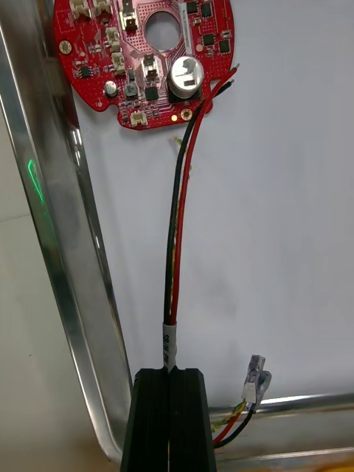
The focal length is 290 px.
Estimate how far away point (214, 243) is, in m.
0.175
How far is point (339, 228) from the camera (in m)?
0.169
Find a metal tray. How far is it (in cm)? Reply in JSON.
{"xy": [40, 113], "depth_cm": 14.5}
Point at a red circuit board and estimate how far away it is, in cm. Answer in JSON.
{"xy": [84, 49], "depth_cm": 14.4}
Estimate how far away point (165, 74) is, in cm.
15.0
